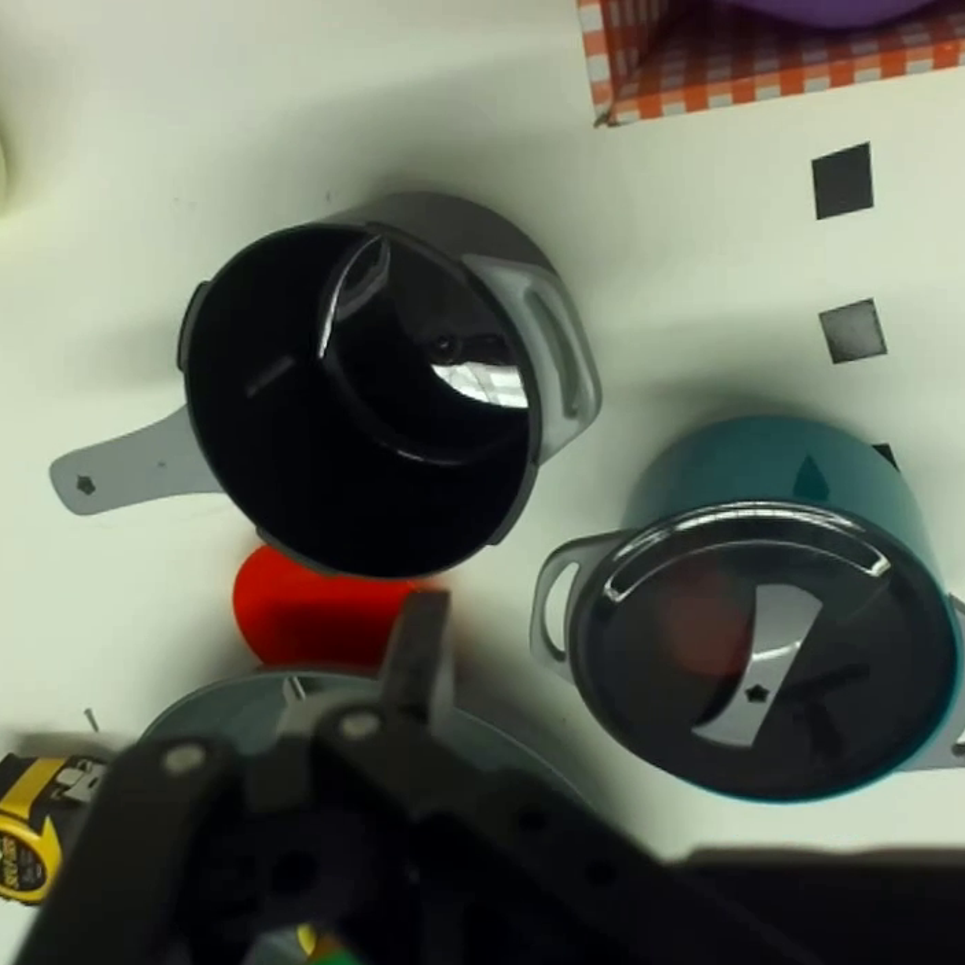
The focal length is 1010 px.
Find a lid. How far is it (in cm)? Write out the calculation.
Position in the image: (759, 636)
Endpoints: (568, 650), (957, 650)
Size in the image = 957 - 568 = 389 px
Real size ≈ 11.3 cm
Distance from the camera = focal length * real size / size in the image = 1010 * 11.3 / 389 = 29.3 cm
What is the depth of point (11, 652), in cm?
50.1
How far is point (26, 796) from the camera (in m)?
0.489
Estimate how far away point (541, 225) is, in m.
0.346
